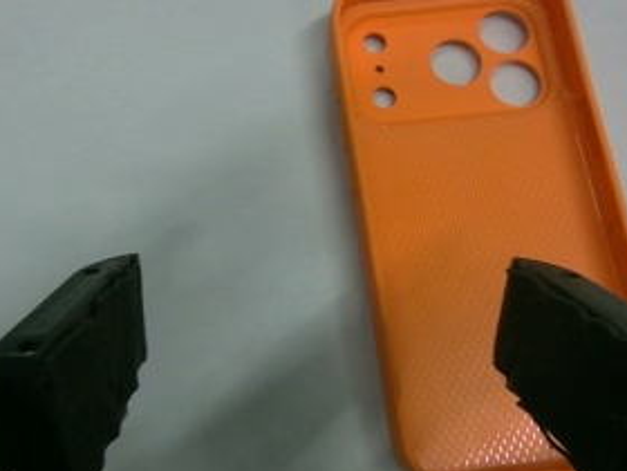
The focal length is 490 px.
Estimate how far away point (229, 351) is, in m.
0.137
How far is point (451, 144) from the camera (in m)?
0.150
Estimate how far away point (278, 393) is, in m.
0.134
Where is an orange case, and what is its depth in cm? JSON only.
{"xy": [487, 185], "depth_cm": 14.7}
